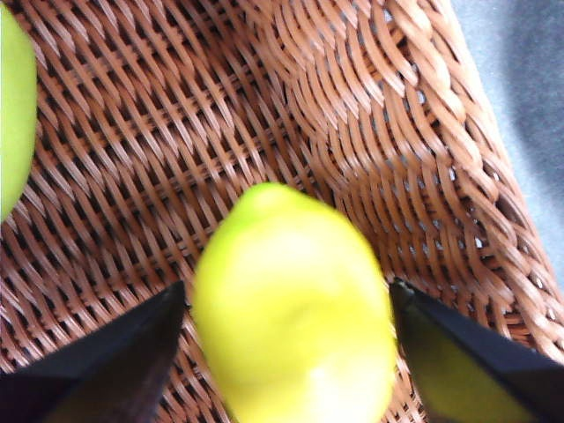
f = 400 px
Operator: If a cursor moved straight across the picture from right to left, would it pass the lemon @ (294, 307) before the green apple @ (13, 115)? Format: JSON
Robot: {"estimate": "yes"}
Operator: From the camera's view, which side of the green apple @ (13, 115), right or left, is farther from the gripper? Format: JSON
Robot: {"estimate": "left"}
